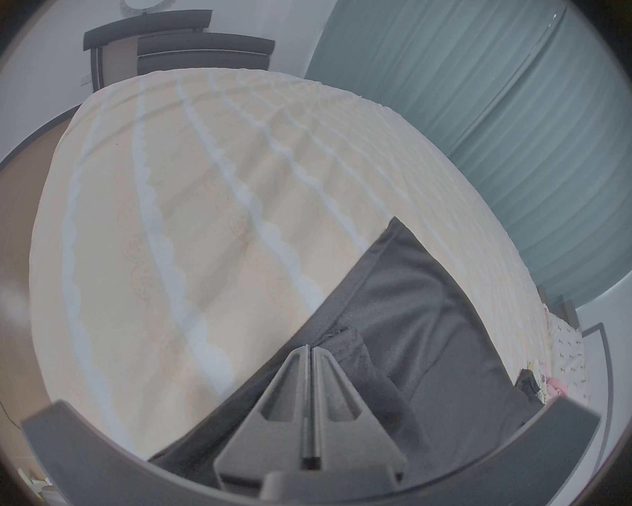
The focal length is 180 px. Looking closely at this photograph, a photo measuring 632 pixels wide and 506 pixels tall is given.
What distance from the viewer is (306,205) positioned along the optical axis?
0.167 meters

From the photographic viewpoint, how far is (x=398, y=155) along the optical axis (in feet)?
1.233

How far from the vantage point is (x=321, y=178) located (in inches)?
7.80

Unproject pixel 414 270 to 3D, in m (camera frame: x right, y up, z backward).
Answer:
(0.097, -0.017, -0.164)

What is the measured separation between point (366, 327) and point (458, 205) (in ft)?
1.585

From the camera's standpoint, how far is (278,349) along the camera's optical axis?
0.098m

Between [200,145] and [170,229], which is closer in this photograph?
[170,229]

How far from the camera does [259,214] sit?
14.1 cm

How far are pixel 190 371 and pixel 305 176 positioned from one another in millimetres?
197

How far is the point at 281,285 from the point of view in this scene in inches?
4.70

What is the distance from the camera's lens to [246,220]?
0.440 ft

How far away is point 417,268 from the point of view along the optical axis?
0.167m

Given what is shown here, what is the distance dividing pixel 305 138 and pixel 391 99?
5.060 ft

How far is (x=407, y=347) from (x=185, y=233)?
188 mm

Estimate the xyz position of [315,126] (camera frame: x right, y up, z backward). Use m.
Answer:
(0.001, 0.220, -0.277)

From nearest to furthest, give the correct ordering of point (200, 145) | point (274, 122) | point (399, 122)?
point (200, 145), point (274, 122), point (399, 122)

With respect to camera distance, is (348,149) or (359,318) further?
(348,149)

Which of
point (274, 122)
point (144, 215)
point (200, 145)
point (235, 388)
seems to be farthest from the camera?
point (274, 122)

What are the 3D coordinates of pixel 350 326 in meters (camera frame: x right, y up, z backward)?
(0.024, -0.051, -0.119)

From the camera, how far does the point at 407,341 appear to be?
0.414 feet

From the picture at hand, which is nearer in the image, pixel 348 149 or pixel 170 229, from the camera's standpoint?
pixel 170 229

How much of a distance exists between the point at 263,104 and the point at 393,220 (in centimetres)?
30.4

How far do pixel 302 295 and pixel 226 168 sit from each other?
139 millimetres
